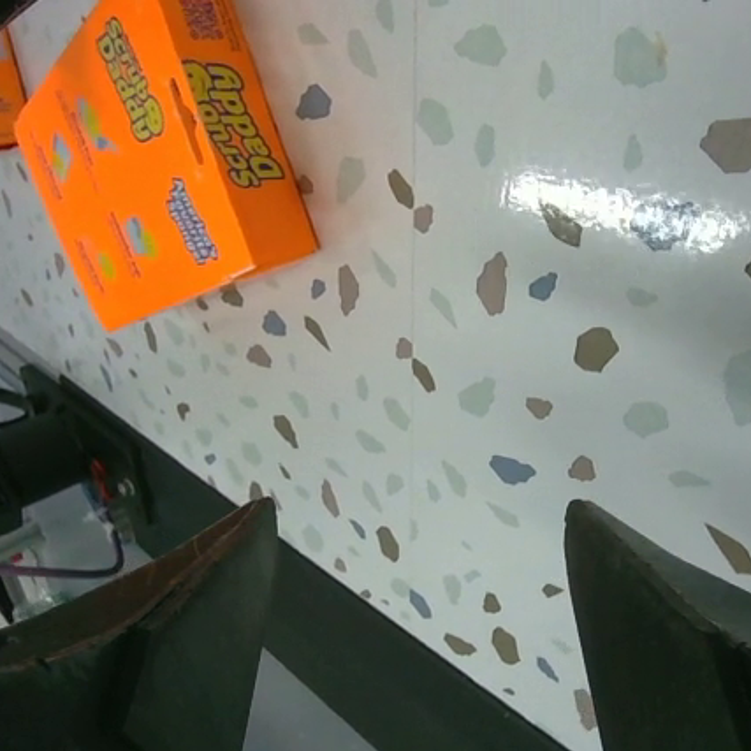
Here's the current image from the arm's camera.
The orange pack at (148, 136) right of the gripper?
No.
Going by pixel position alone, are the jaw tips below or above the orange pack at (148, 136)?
Below.
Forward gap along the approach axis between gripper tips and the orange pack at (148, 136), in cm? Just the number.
15.6
